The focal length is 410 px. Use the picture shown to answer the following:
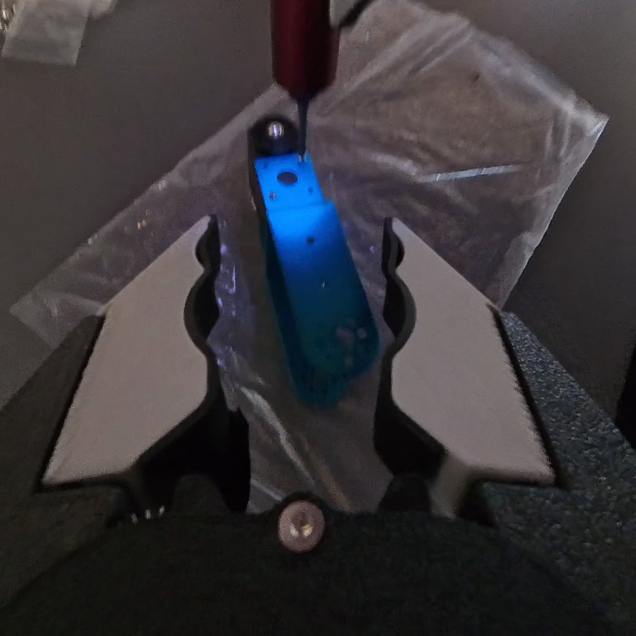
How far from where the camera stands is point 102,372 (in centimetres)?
7.8

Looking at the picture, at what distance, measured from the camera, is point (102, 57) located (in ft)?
0.72

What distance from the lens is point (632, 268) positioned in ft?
0.73

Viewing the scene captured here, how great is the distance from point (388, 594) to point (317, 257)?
101mm

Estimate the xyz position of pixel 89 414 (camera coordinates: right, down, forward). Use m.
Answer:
(-0.039, 0.015, 0.071)

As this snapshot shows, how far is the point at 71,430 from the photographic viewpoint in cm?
6.9

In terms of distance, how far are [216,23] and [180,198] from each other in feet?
0.44

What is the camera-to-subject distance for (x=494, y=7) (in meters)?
0.27

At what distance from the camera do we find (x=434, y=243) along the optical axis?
211 mm

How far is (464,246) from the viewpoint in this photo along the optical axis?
212 millimetres

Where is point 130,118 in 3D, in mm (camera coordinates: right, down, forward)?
(-104, -112, 211)

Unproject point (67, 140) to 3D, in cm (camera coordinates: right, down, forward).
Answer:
(-13.3, -9.6, 20.2)

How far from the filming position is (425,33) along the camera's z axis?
25.8 cm

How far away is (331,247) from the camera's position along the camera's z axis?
0.457 ft
